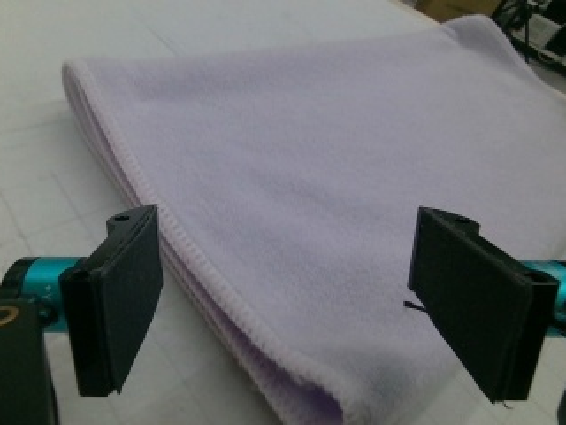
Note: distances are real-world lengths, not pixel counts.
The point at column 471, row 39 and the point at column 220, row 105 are twenty-seven centimetres apart.
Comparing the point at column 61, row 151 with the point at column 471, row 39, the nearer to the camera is the point at column 61, row 151.
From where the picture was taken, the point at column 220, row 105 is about nineteen centimetres away.
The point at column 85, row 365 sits six centimetres from the camera.
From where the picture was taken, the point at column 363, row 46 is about twenty-eight centimetres away.
